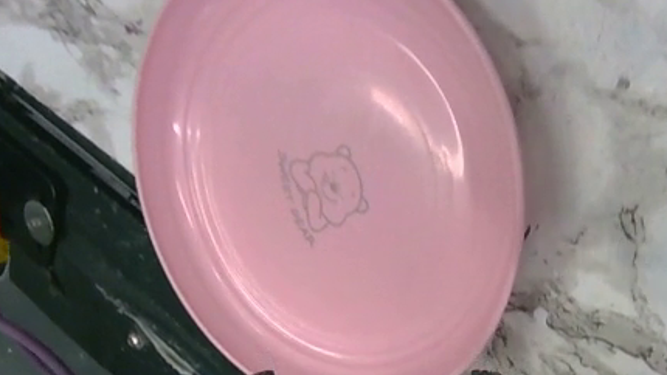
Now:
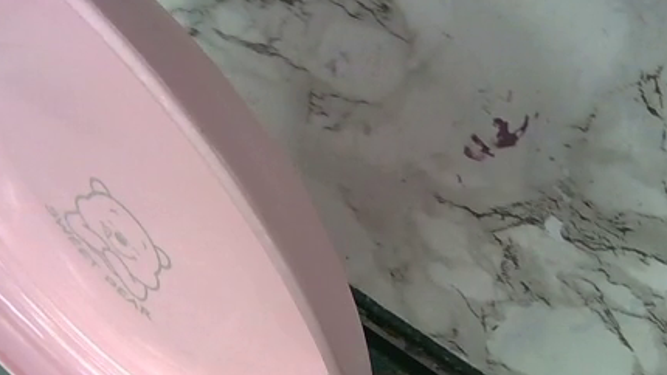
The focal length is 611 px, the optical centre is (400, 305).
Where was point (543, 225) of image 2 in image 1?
[532, 313]
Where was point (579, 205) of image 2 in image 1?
[563, 300]
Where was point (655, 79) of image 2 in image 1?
[632, 213]
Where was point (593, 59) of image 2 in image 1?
[586, 191]
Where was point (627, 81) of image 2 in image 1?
[611, 211]
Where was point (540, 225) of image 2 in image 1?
[530, 313]
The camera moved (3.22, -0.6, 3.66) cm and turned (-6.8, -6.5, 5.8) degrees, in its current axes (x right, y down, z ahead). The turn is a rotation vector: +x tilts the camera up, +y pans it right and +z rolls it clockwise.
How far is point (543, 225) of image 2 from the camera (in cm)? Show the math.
Same point in image 1: (532, 313)
Lens distortion: small
Corrected for the turn = (532, 313) rotated by (6.8, 6.5, -5.8) degrees = (604, 222)
Disparity in x = 604 − 543 = 61 px
Pixels from centre = 604 − 400 = 204 px
Depth = (focal length × move right − pixels from centre × move ahead) ÷ disparity = (611 × 3.22 − 204 × 3.66) ÷ 61 = (1967.42 − 746.64) ÷ 61 = 1220.78 ÷ 61 = 20.0 cm
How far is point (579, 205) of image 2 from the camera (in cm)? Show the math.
Same point in image 1: (563, 300)
Lens distortion: small
Corrected for the turn = (563, 300) rotated by (6.8, 6.5, -5.8) degrees = (637, 205)
Disparity in x = 637 − 579 = 58 px
Pixels from centre = 637 − 400 = 237 px
Depth = (focal length × move right − pixels from centre × move ahead) ÷ disparity = (611 × 3.22 − 237 × 3.66) ÷ 58 = (1967.42 − 867.42) ÷ 58 = 1100 ÷ 58 = 19.0 cm
